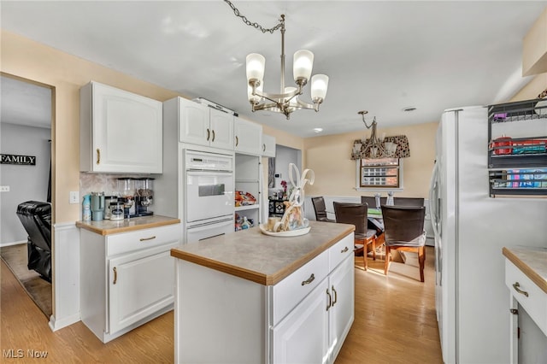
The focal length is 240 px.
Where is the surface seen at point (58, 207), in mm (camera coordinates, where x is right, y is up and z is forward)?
(-1828, -214, 2057)

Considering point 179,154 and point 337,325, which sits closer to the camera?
point 337,325

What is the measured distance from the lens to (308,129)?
5.08 meters

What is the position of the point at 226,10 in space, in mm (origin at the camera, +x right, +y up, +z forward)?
(-309, 1135, 1603)

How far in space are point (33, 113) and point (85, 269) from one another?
321cm

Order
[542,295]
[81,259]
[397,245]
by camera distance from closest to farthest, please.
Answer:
1. [542,295]
2. [81,259]
3. [397,245]

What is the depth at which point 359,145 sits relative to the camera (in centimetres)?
521

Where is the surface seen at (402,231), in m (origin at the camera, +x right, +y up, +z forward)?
(1.62, -0.62, 3.02)

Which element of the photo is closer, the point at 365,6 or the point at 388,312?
the point at 365,6

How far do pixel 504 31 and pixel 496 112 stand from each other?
88 cm

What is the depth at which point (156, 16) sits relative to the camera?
1656 millimetres

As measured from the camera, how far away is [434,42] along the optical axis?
1929 millimetres

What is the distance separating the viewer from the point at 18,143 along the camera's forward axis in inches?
177

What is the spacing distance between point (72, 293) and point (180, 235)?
1.00 meters

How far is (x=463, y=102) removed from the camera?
327cm

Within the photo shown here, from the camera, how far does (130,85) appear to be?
254 centimetres

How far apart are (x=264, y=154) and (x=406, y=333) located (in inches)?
113

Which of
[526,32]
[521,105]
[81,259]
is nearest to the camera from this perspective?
[521,105]

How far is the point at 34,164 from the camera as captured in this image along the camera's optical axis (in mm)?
4734

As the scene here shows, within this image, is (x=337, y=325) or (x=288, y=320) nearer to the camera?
(x=288, y=320)

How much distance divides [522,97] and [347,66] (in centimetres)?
225

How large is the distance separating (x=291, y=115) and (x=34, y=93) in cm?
343

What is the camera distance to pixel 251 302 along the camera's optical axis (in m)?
1.01
